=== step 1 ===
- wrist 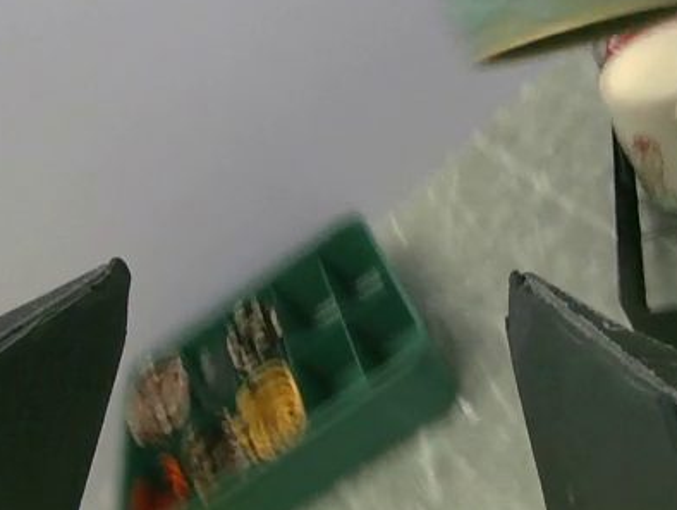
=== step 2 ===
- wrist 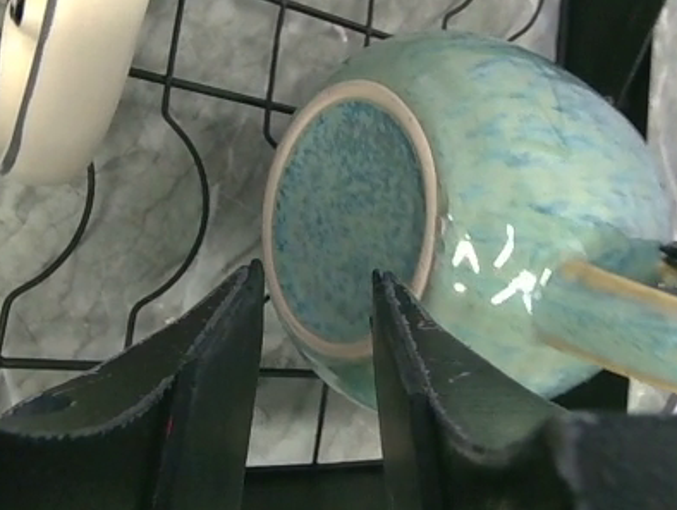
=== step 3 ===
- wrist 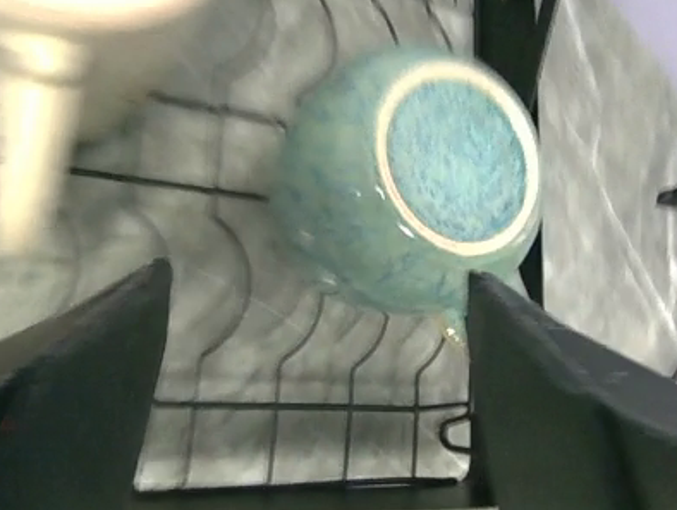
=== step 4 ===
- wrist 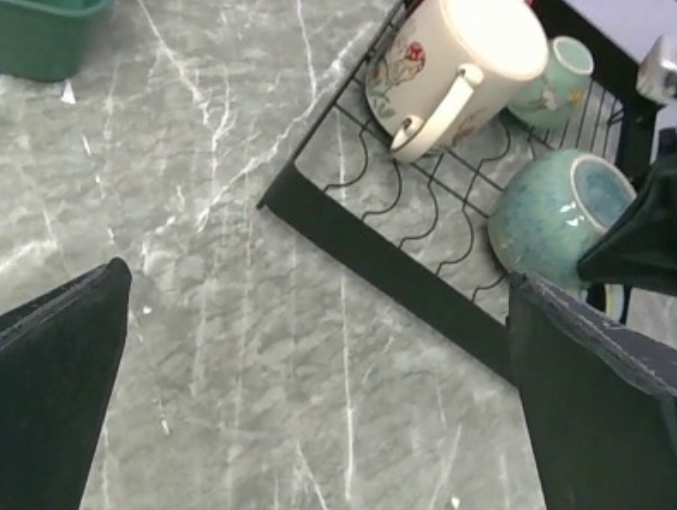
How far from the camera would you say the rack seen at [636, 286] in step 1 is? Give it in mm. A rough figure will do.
About 480 mm from the camera.
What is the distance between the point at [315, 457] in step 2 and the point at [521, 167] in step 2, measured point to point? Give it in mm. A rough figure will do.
I'd say 163 mm.
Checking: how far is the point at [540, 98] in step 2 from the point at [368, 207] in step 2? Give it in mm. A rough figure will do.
It comes to 47 mm.
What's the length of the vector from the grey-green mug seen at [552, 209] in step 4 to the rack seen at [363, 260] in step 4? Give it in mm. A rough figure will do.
Somewhere around 145 mm.
